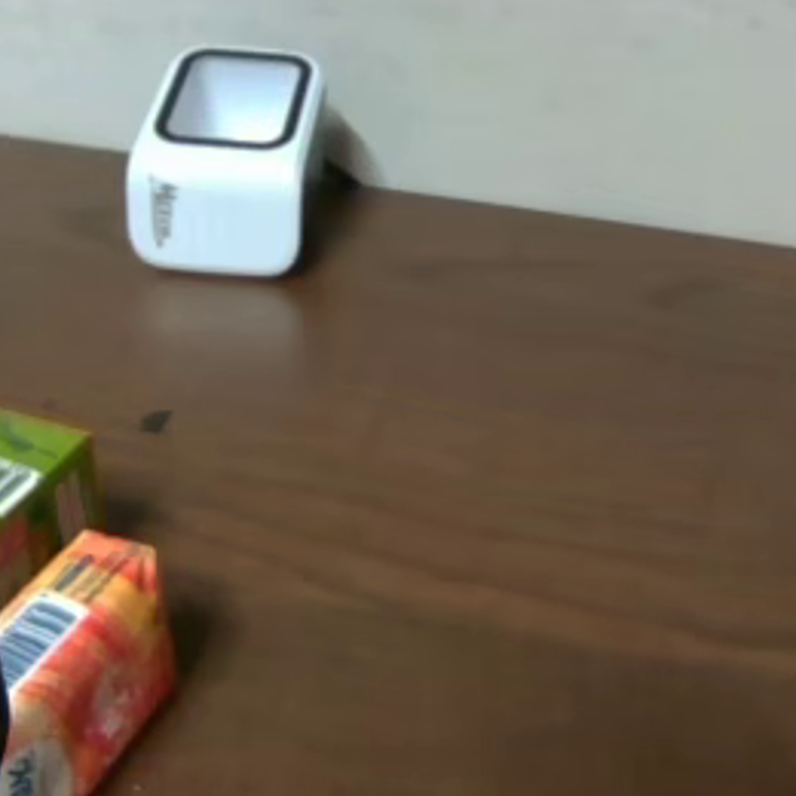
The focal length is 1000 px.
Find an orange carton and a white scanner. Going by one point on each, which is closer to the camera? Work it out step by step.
Orange carton: at (81, 635), depth ≈ 23.9 cm
White scanner: at (225, 166), depth ≈ 48.5 cm
Depths: 23.9 < 48.5
Answer: orange carton
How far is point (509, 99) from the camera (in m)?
0.585
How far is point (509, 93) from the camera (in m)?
0.583
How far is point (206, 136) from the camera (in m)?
0.502
